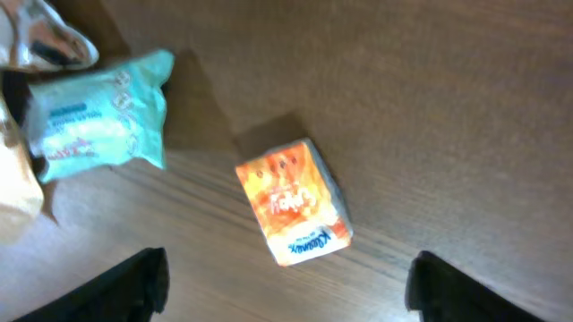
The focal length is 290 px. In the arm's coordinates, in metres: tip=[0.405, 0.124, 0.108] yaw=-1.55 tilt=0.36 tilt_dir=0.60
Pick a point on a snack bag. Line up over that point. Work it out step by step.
Snack bag: at (293, 193)
Where the gripper would land: (312, 199)
Error right in the image ≈ -0.012 m
Error up in the image ≈ 0.003 m
Image right, in the arm's axes = (cos(yaw), sin(yaw)) = (cos(-1.55), sin(-1.55)) = (0.021, -1.000)
Image up, in the arm's axes = (-sin(yaw), cos(yaw)) = (1.000, 0.021)
Move = error right × image right + error up × image up = -0.012 × (0.021, -1.000) + 0.003 × (1.000, 0.021) = (0.003, 0.012) m
Target = tip + move = (0.405, 0.124) + (0.003, 0.012) = (0.408, 0.136) m
Distance to move = √(0.003² + 0.012²) = 0.012 m
Lined up before moving (within 0.02 m)? 0.012 < 0.02, so yes
